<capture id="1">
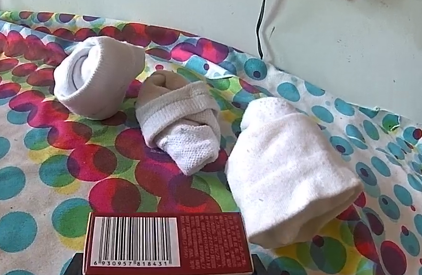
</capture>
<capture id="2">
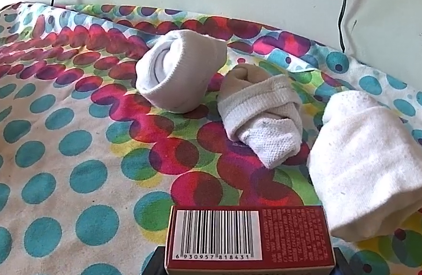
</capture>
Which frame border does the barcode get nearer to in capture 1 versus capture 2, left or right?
left

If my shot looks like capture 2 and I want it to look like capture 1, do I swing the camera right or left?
right

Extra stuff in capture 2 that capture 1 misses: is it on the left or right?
left

